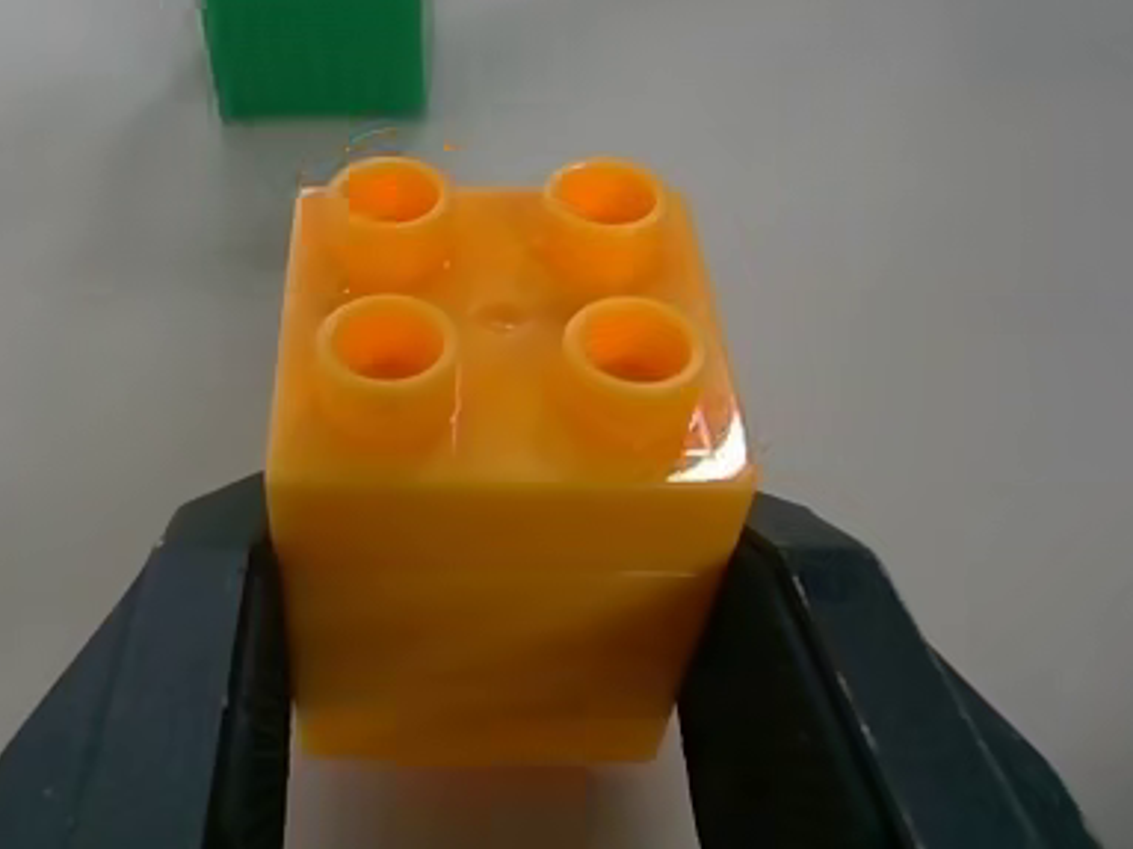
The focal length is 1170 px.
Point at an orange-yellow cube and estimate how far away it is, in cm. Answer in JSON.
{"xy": [513, 468], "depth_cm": 7.6}
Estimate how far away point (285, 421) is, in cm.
8.0
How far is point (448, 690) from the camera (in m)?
0.09
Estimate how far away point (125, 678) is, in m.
0.07
